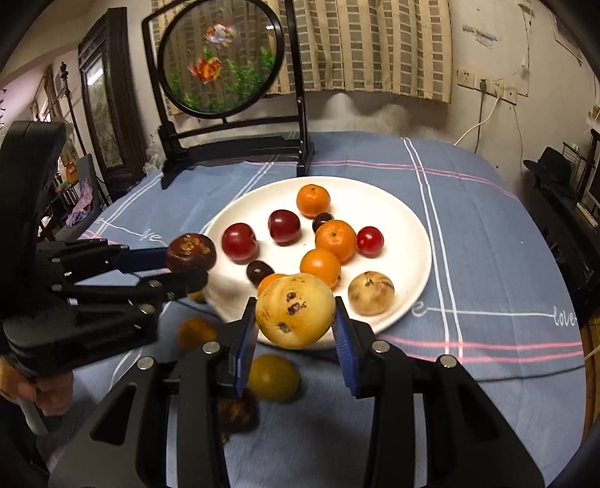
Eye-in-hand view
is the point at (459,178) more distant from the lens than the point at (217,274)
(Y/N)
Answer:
Y
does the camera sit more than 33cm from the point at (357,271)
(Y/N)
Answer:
N
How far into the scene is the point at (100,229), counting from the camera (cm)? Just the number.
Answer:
36.7
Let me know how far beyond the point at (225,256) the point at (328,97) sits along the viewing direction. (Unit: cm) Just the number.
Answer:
61.9
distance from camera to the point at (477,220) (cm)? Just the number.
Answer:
25.4
